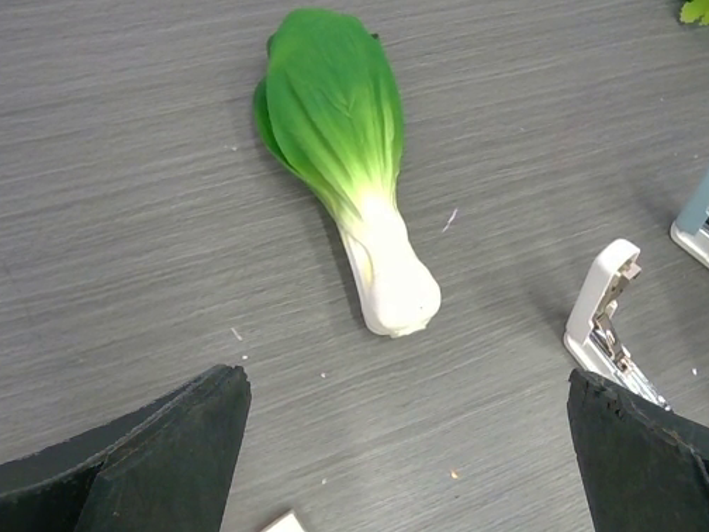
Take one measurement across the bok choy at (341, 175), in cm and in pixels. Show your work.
Real span ≈ 23.0 cm
Endpoints: (307, 9), (373, 331)
Span in the image = √((373 − 307)² + (331 − 9)²) = 329 px
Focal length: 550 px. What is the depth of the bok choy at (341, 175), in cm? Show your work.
Distance from the camera = focal length × real span / span in the image = 550 × 23.0 / 329 = 38.4 cm
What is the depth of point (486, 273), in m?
0.440
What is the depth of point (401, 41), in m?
0.478
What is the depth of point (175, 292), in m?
0.386
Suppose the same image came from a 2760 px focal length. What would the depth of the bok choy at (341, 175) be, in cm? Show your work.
Distance from the camera = focal length × real span / span in the image = 2760 × 23.0 / 329 = 192.9 cm
